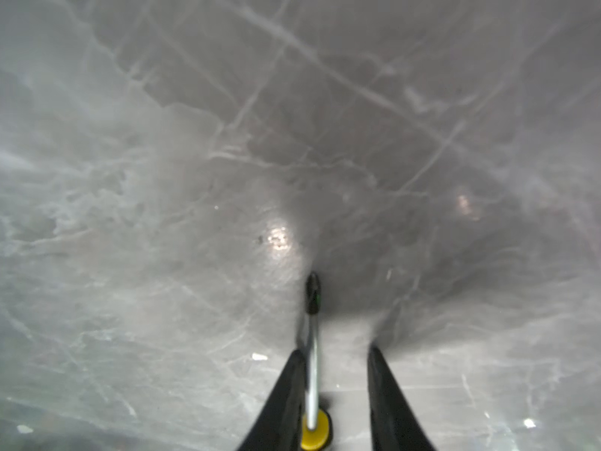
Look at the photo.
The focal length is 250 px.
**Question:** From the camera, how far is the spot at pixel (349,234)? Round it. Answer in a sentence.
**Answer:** Measured from the camera, the spot at pixel (349,234) is 7cm away.

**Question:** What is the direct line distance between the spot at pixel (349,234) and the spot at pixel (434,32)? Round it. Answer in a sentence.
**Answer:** Measured point to point, the spot at pixel (349,234) and the spot at pixel (434,32) are 4cm apart.

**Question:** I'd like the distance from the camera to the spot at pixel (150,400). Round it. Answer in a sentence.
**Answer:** The spot at pixel (150,400) is at a depth of 14cm.

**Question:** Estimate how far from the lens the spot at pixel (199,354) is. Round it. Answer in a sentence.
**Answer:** As far as I can tell, the spot at pixel (199,354) is 11cm from the camera.

